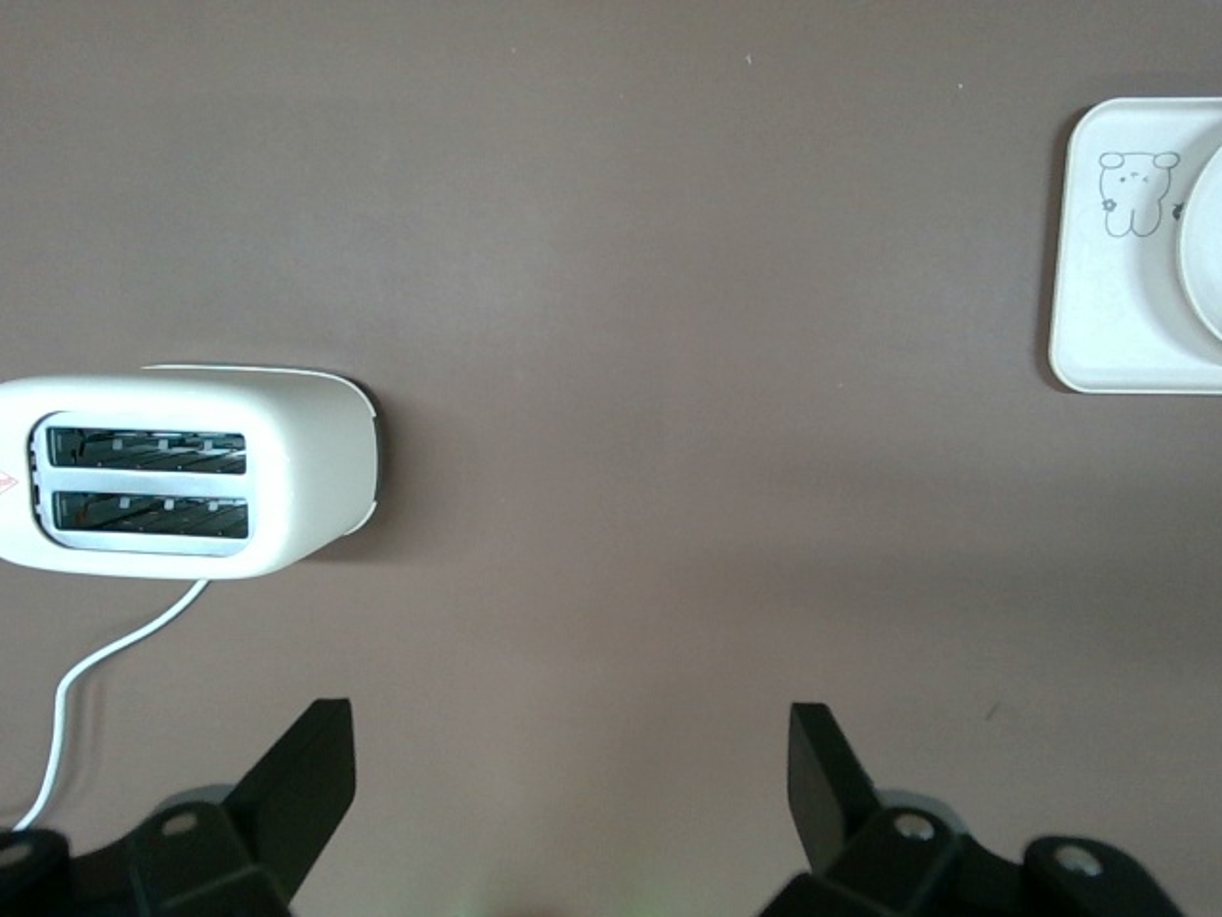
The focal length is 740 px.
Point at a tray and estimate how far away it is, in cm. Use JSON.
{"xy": [1108, 268], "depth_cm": 57.6}
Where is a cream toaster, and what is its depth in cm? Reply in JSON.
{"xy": [182, 470], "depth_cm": 48.0}
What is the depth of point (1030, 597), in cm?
62.1
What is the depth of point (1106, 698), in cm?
63.2
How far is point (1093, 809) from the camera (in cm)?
64.6
